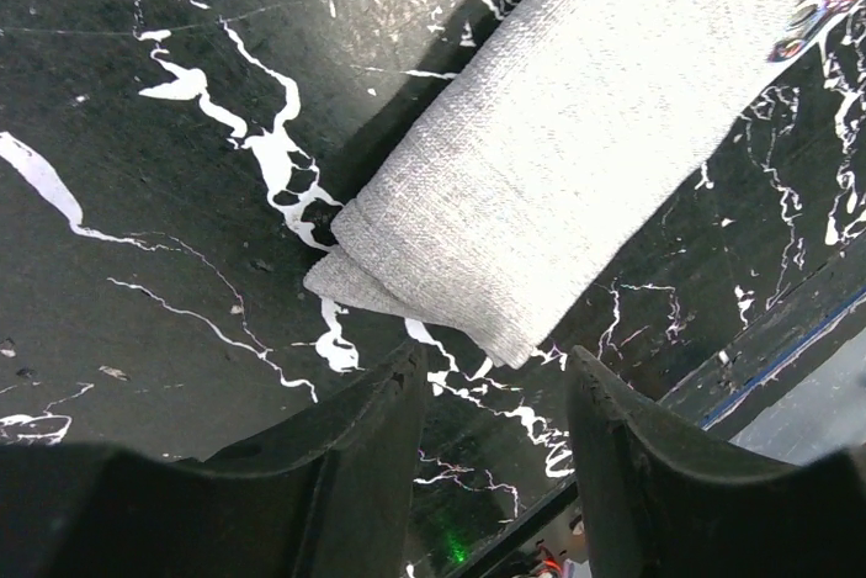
### What advance is still needed to bring the fingertips level with the soft light-grey woven cloth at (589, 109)?
Around 4.8 cm

### Q: lateral offset of the soft light-grey woven cloth from the end effector's fingertips.
2.6 cm to the right

